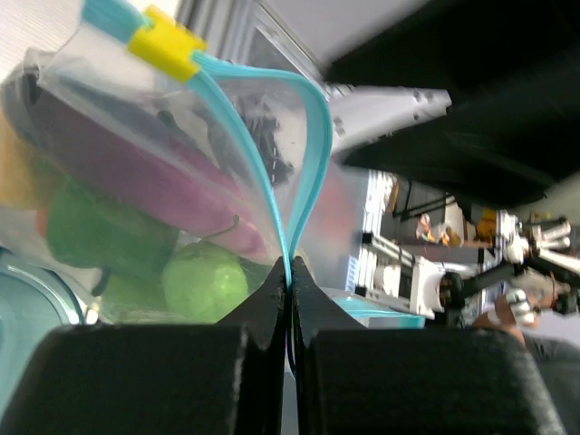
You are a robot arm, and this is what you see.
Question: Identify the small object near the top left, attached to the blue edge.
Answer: It is a yellow slider for a zip bag.

Question: Could you tell me how far apart the green round fruit @ (204, 281) and the purple eggplant @ (154, 181) really are? (in inches) Number only.
Answer: 2.2

Question: Has the green round fruit @ (204, 281) got more than 18 inches of space between it and the camera? Reply YES or NO.
Answer: NO

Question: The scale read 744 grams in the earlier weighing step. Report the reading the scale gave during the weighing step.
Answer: The scale read 744 grams.

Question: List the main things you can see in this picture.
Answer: There is a clear zip bag holding a long purple item and round green items, dark gripper fingers, a light blue round dish at the left edge, and a blurry background with robot equipment.

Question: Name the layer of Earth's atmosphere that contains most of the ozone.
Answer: The stratosphere

Question: what is the distance from camera to the spot at pixel (562, 280) minus the distance to the spot at pixel (449, 117)
(in inches) Number only.
Answer: 34.9

Question: Which is the far one, the purple eggplant @ (154, 181) or the spot at pixel (363, 377)?
Answer: purple eggplant @ (154, 181)

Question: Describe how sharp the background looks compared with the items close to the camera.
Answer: The background at the right is blurry, while the nearby bag edge is sharper.

